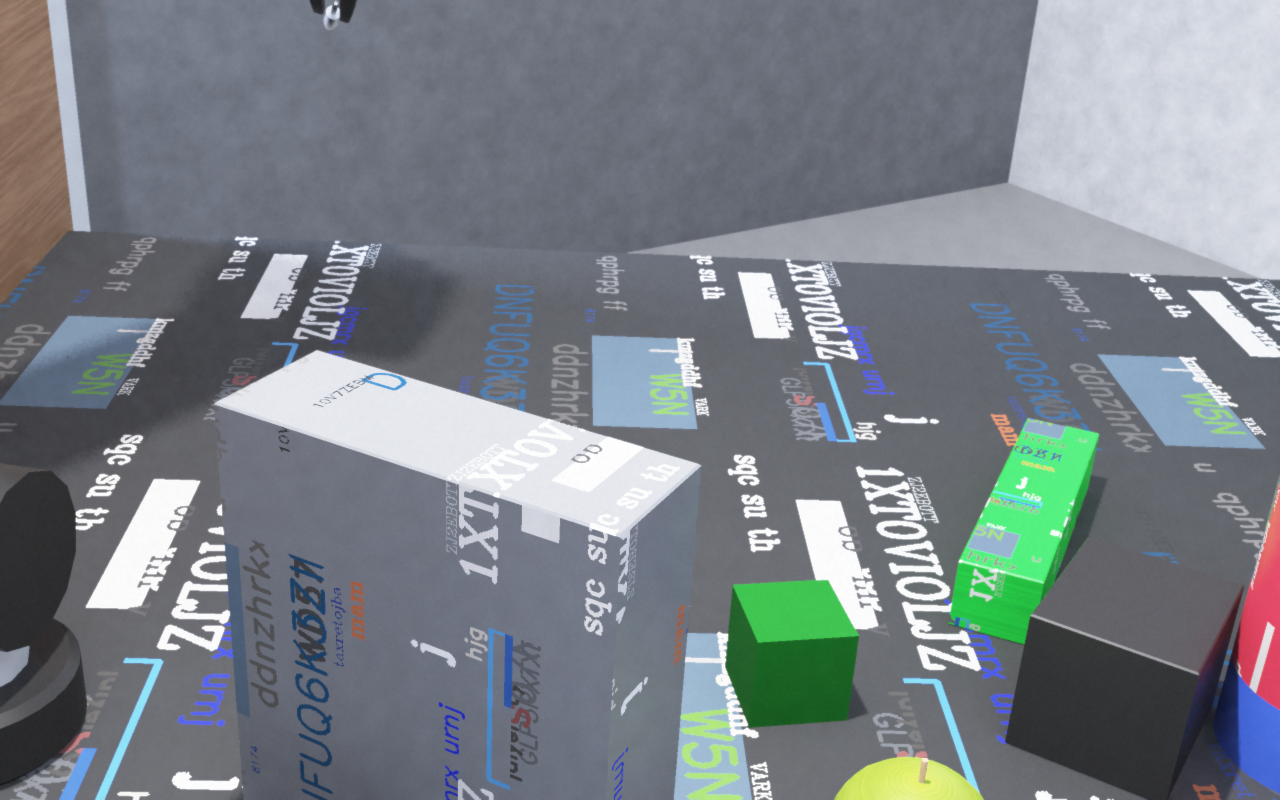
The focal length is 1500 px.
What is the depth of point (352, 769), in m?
0.56
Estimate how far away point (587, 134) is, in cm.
326.5
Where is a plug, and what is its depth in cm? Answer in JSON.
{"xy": [331, 16], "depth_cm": 97.2}
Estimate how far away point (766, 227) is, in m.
3.67
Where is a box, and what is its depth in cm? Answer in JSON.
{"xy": [1023, 531], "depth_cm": 78.8}
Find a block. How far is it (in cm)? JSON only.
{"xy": [790, 653], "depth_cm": 67.6}
